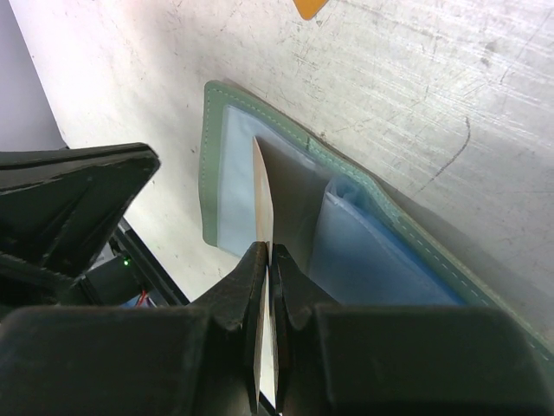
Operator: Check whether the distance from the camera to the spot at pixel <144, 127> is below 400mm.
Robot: yes
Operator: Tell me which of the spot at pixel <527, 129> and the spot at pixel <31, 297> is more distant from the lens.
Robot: the spot at pixel <31, 297>
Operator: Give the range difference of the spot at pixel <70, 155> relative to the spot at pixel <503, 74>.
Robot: around 100mm
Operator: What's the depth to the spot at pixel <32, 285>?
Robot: around 167mm
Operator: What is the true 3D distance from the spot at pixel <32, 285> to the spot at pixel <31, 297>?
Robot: around 7mm
